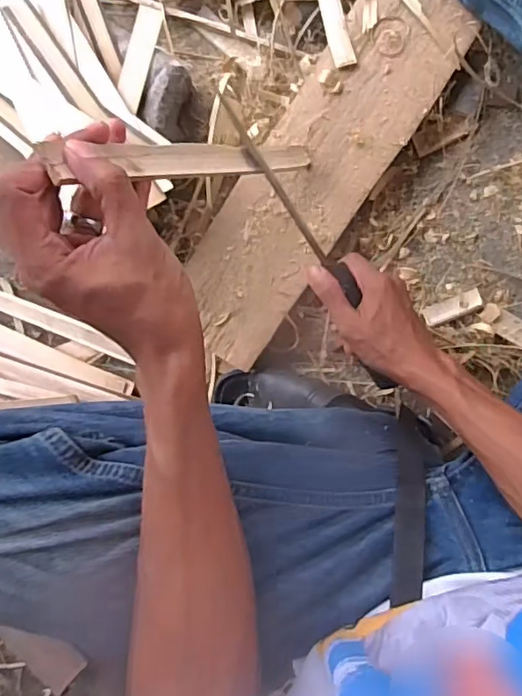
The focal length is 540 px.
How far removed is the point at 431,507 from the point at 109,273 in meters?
0.295

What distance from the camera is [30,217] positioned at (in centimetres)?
29.4

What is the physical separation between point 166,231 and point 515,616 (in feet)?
1.737

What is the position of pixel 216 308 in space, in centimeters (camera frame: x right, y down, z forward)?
(-4.0, -5.1, 63.3)

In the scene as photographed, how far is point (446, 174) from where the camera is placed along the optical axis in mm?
586

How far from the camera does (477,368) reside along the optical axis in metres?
0.607

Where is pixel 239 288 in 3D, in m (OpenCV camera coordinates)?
(-0.014, -0.072, 0.623)

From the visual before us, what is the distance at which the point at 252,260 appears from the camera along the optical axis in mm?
614

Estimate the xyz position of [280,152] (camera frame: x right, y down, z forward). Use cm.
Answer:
(2.6, -20.0, 53.6)

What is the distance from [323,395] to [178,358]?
31.3cm

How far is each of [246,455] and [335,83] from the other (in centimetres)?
39.4

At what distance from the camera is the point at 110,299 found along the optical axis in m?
0.311

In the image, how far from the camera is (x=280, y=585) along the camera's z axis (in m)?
0.422

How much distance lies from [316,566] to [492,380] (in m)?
0.315

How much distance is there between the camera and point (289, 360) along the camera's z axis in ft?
2.158

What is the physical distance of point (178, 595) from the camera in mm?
345

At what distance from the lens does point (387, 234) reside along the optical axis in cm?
60.6
